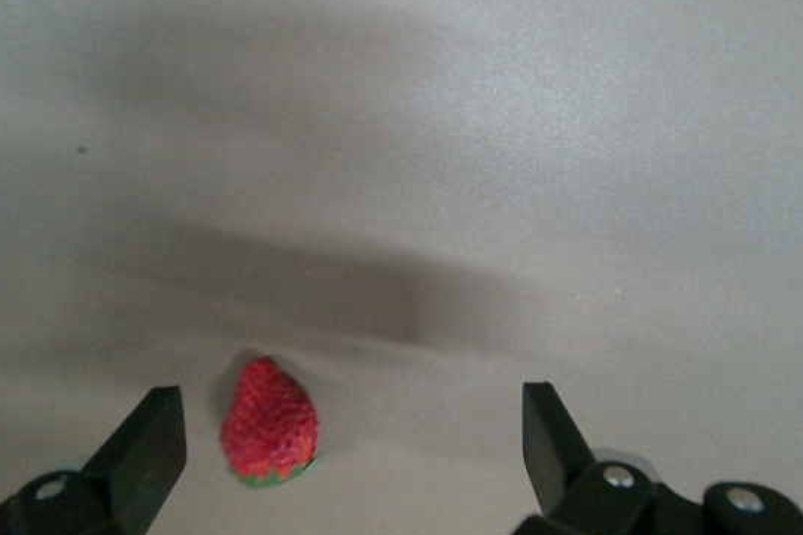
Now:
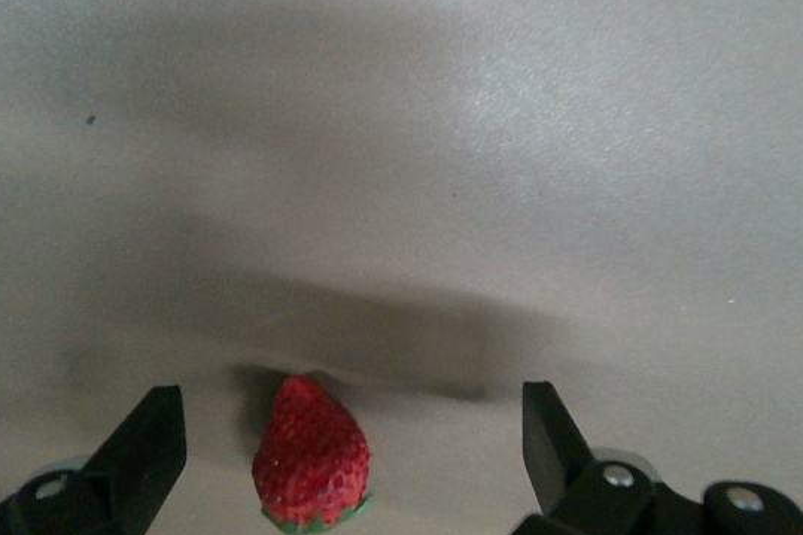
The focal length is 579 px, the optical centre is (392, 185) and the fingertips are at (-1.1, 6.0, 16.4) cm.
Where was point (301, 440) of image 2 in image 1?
[259, 409]
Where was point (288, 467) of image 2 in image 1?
[248, 431]
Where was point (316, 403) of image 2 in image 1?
[273, 380]
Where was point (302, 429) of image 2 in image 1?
[260, 401]
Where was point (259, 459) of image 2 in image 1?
[226, 424]
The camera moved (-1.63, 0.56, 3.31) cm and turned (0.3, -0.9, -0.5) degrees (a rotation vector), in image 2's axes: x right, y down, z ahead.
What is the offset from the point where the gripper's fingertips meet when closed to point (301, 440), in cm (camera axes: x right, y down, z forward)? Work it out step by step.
In image 1: (259, 409)
Lens distortion: small
With the camera's turn undone = (259, 409) rotated by (-0.3, 0.9, 0.5) degrees = (266, 411)
Disparity in x = 266 − 301 = -35 px
Pixels from centre = 266 − 392 = -126 px
Depth = (focal length × move right − pixels from centre × move ahead) / disparity = (579 × (-1.63) − (-126) × 3.31) / (-35) = (-943.77 − (-417.06)) / (-35) = -526.71 / (-35) = 15.0 cm
Right of the camera = (x − centre x) × depth / focal length = (301 − 392) × 15.0 / 579 = -2.4 cm
Down from the camera = (y − centre y) × depth / focal length = (440 − 185) × 15.0 / 579 = 6.6 cm
From the fingertips = (right, down, depth) − fingertips = (-2.4, 6.6, 15.0) − (-1.1, 6.0, 16.4) = (-1.3, 0.6, -1.4) cm
Would the fingertips close on that exact spot? yes
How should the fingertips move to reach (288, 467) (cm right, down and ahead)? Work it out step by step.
In image 1: (248, 431)
Lens distortion: small
With the camera's turn undone = (248, 431) rotated by (-0.3, 0.9, 0.5) degrees = (255, 432)
Disparity in y = 432 − 467 = -35 px
Pixels from centre = 432 − 185 = 247 px
Depth = (focal length × move down − pixels from centre × move ahead) / disparity = (579 × 0.56 − 247 × 3.31) / (-35) = (324.24 − 817.57) / (-35) = -493.33 / (-35) = 14.1 cm
Right of the camera = (x − centre x) × depth / focal length = (288 − 392) × 14.1 / 579 = -2.5 cm
Down from the camera = (y − centre y) × depth / focal length = (467 − 185) × 14.1 / 579 = 6.9 cm
From the fingertips = (right, down, depth) − fingertips = (-2.5, 6.9, 14.1) − (-1.1, 6.0, 16.4) = (-1.4, 0.9, -2.3) cm
Would the fingertips close on that exact spot? yes
